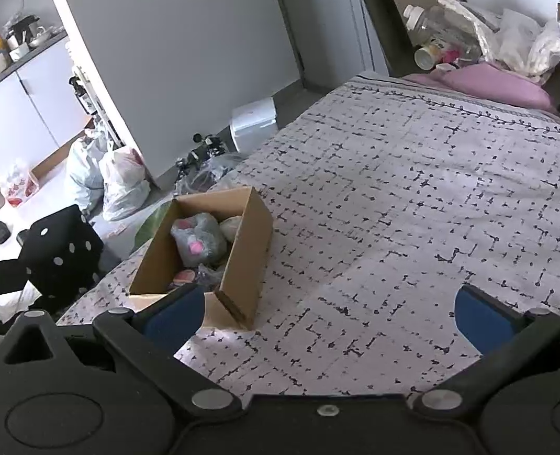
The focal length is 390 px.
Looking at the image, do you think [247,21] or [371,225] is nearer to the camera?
[371,225]

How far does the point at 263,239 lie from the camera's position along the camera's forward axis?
1.901ft

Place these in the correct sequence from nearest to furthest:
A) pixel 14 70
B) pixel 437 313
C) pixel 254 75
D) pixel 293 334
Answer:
pixel 437 313 → pixel 293 334 → pixel 254 75 → pixel 14 70

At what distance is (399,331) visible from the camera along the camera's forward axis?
42.7 cm

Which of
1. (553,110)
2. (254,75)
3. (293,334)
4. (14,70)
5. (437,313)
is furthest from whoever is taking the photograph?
(14,70)

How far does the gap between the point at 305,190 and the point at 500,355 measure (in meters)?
0.612

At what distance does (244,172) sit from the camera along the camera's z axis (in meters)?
0.758

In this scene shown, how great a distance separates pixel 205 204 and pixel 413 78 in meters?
0.565

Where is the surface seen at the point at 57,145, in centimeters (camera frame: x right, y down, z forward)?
(-153.1, -51.1, 231.5)

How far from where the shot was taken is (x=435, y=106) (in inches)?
27.51

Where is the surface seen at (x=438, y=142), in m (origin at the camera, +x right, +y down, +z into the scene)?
(0.276, -0.148, 0.633)

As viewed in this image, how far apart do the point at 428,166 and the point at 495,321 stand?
0.560m

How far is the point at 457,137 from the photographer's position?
0.623m

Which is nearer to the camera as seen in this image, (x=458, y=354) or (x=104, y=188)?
(x=458, y=354)

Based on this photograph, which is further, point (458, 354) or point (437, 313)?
point (437, 313)

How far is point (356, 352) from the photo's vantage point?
1.411 feet

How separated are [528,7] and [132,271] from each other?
47.38 inches

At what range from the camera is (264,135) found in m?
1.577

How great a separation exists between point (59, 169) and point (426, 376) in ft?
8.284

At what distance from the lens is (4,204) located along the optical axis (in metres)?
2.221

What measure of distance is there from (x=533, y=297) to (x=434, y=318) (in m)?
0.123

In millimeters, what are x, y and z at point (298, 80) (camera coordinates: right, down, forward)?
(82, -745, 1899)

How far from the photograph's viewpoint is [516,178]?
513 millimetres
